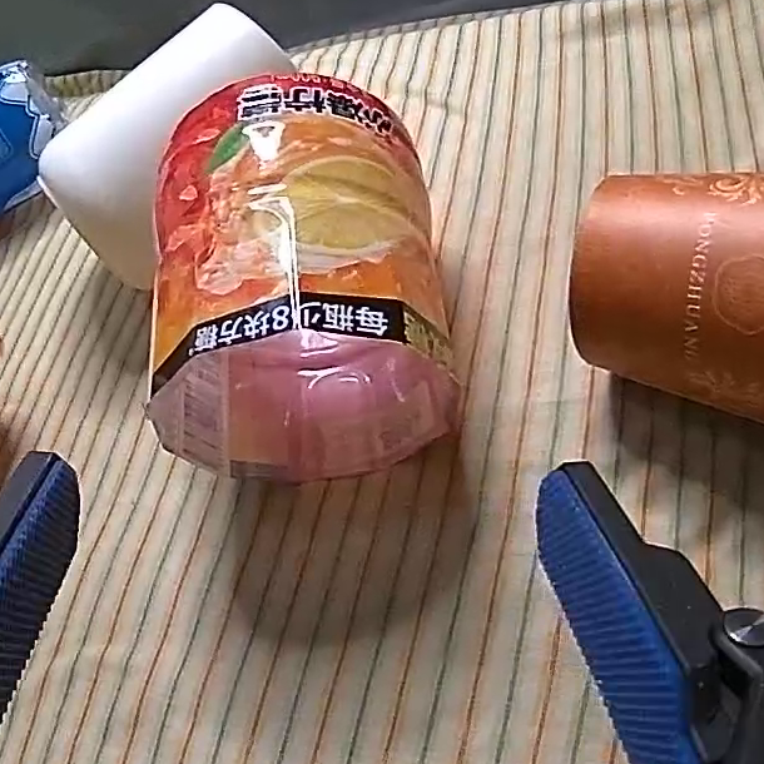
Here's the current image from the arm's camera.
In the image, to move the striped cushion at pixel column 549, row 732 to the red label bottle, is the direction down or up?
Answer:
Up
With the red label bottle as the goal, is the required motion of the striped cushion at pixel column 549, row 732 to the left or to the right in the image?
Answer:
Left
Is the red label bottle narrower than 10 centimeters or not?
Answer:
Yep
